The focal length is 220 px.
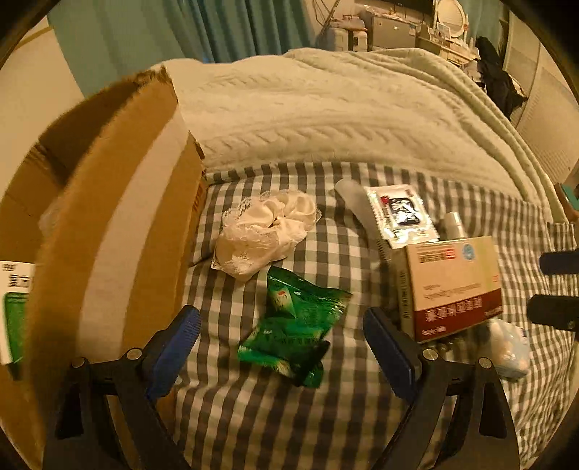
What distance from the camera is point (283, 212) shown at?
175mm

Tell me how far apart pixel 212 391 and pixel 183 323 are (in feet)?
0.322

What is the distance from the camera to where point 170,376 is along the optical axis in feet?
0.224

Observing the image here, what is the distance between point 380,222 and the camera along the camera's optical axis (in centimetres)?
18.0

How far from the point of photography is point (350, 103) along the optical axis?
0.282 meters

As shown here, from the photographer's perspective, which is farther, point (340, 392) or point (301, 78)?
point (301, 78)

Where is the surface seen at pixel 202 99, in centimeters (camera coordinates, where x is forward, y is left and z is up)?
(31.8, 14.4, 26.4)

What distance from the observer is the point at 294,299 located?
15.3 cm

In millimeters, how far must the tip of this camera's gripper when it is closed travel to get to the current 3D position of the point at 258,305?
43

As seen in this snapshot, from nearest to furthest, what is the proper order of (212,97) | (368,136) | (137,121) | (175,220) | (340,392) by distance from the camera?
(137,121) → (340,392) → (175,220) → (368,136) → (212,97)

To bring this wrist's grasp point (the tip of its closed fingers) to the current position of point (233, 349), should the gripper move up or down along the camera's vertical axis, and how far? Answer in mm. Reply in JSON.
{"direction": "down", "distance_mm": 46}

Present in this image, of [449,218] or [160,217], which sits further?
[449,218]

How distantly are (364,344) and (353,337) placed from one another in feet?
0.033

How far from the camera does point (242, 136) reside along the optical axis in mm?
233

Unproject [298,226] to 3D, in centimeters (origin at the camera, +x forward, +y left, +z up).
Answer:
(17.6, -1.3, 1.6)

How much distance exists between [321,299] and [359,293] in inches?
1.35

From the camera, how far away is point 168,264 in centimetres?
13.8

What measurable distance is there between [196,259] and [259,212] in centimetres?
8.0

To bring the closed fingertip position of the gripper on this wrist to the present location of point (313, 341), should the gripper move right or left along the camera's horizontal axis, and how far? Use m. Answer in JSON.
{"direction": "right", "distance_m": 0.022}

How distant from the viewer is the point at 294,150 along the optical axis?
0.222 meters

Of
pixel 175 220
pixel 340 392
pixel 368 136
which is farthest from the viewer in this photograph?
pixel 368 136

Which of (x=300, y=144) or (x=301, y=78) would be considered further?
(x=301, y=78)

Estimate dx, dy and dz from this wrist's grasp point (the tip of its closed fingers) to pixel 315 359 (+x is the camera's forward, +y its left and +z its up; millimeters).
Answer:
(8, -23, -44)

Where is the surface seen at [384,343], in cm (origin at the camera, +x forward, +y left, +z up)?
(8.0, -4.3, -4.1)

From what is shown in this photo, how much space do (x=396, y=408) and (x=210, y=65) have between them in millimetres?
664

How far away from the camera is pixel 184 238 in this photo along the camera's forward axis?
161mm

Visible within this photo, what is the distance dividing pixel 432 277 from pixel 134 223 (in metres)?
0.197
